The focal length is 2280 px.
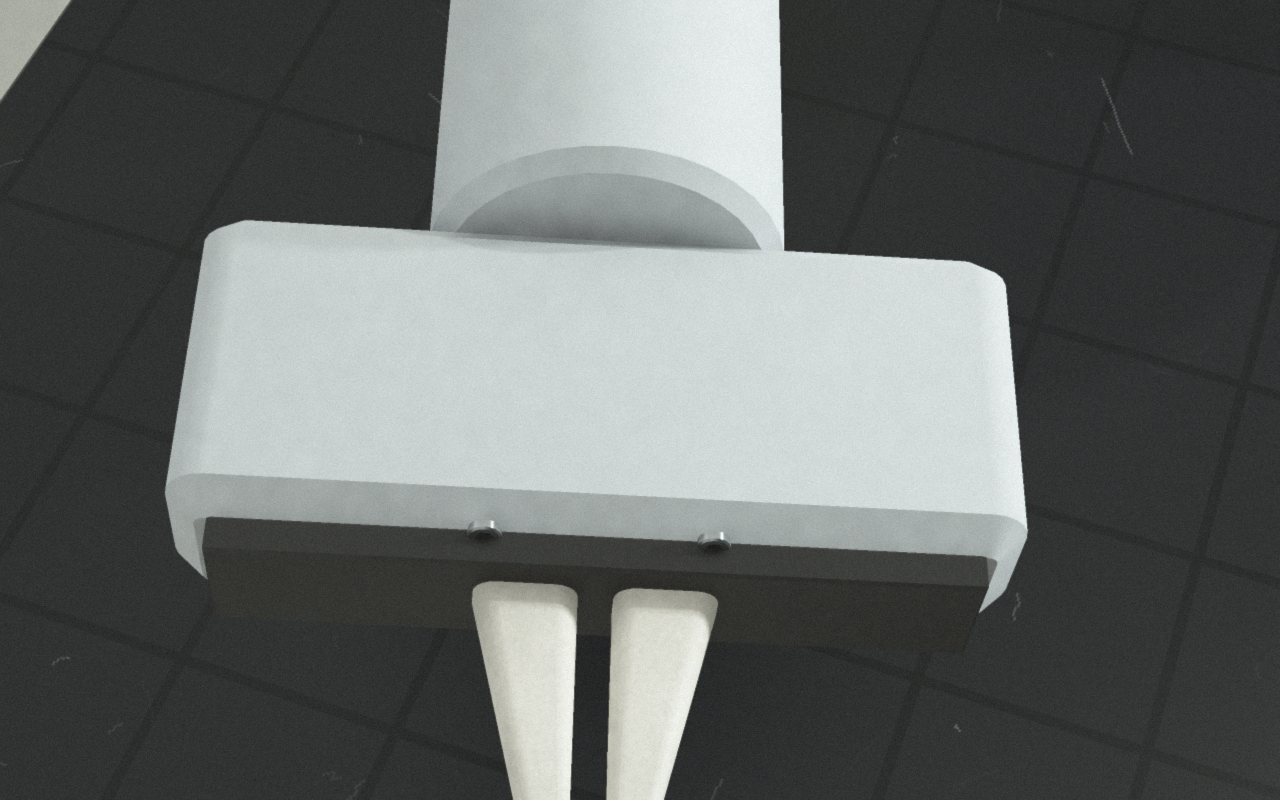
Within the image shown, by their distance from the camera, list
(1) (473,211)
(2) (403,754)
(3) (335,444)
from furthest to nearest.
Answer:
(2) (403,754) > (1) (473,211) > (3) (335,444)

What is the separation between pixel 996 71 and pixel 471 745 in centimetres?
26.2

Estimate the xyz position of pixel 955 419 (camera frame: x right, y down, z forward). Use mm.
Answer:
(48, 3, 349)

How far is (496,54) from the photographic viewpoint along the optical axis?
0.374 metres

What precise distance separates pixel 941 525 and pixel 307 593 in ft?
0.313

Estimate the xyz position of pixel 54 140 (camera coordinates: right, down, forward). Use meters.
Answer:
(-0.168, -0.075, 0.655)

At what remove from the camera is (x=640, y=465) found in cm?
34.1

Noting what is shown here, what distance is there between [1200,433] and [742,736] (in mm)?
150

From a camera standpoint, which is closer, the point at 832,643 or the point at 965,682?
the point at 832,643

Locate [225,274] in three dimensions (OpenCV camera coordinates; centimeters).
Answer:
(-6.5, -2.0, 35.5)

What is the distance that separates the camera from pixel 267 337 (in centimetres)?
34.9

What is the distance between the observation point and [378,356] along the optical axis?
0.348 meters

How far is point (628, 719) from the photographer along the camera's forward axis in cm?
32.8

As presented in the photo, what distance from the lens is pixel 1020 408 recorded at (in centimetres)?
60.3

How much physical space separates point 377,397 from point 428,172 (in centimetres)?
31.2

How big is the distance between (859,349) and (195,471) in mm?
103

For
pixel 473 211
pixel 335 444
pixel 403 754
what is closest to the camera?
pixel 335 444

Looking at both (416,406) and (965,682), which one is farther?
(965,682)

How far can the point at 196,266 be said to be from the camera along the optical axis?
62.9 cm

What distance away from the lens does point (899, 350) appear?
35.6 centimetres

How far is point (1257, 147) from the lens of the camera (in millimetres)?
654

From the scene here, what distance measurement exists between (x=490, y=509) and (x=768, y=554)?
0.042 m
